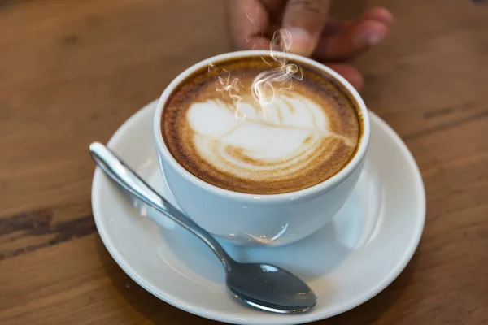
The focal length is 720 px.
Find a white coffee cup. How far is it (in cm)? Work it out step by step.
Position in the image: (259, 208)
Endpoints: (164, 175), (351, 190)
Size in the image = √((351 − 164)² + (190 − 175)²) = 188 px
Physical size ≈ 8.1 cm
Depth = focal length × physical size ÷ size in the image = 720 × 8.1 ÷ 188 = 31.0 cm
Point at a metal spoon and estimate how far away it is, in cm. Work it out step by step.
Position in the image: (237, 274)
Endpoints: (89, 149), (304, 311)
Size in the image = √((304 − 89)² + (311 − 149)²) = 269 px
Physical size ≈ 12.1 cm
Depth = focal length × physical size ÷ size in the image = 720 × 12.1 ÷ 269 = 32.4 cm
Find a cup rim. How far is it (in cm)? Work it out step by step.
Position in the image: (250, 196)
Endpoints: (153, 124), (368, 145)
Size in the image = √((368 − 153)² + (145 − 124)²) = 216 px
Physical size ≈ 9.2 cm
Depth = focal length × physical size ÷ size in the image = 720 × 9.2 ÷ 216 = 30.7 cm
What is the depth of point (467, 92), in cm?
43.2
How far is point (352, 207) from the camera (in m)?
0.36
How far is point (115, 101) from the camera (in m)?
0.43
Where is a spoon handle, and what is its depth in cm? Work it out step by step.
Position in the image: (151, 196)
Endpoints: (89, 145), (231, 259)
Size in the image = √((231 − 89)² + (259 − 145)²) = 182 px
Physical size ≈ 9.0 cm
Depth = focal length × physical size ÷ size in the image = 720 × 9.0 ÷ 182 = 35.6 cm
